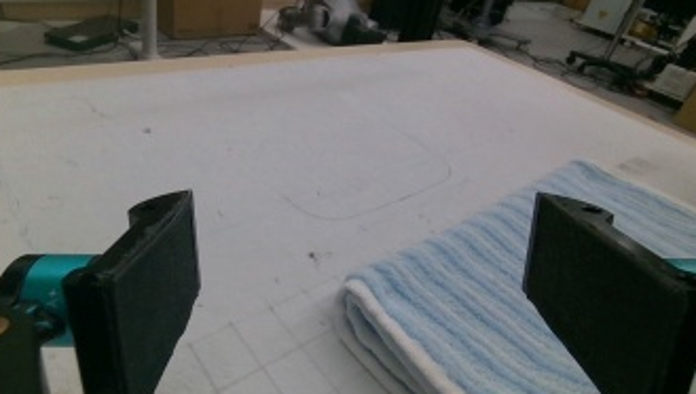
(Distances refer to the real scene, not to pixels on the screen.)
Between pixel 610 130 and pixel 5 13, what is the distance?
2.529 m

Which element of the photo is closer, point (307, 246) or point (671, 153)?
point (307, 246)

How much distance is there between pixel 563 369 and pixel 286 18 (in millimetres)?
2591

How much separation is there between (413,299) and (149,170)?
0.172m

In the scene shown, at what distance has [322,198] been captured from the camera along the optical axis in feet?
0.943

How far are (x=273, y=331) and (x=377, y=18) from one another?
3048 millimetres

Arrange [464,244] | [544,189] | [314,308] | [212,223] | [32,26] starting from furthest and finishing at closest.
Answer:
[32,26]
[544,189]
[464,244]
[212,223]
[314,308]

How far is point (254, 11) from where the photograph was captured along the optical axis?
8.021 ft

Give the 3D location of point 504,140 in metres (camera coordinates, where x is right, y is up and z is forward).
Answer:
(0.139, 0.050, 0.421)

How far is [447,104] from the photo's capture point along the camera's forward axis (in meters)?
0.468

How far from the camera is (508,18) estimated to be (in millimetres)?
4039

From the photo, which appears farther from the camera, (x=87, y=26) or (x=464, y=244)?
(x=87, y=26)

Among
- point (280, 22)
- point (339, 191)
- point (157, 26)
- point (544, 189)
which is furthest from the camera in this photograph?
point (280, 22)

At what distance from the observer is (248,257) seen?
23.0 centimetres

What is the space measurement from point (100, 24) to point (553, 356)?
96.37 inches

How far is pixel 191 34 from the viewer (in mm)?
2296

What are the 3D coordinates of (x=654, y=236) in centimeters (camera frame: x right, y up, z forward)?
(21.6, -2.8, 33.7)

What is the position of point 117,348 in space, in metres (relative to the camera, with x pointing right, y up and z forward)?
(-0.033, -0.022, 0.064)

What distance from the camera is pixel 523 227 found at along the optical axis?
0.305 meters

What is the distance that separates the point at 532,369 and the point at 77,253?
0.707 ft

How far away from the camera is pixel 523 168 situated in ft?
1.258

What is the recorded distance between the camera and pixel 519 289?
0.253 metres

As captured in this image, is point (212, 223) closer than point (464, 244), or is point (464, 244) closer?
point (212, 223)
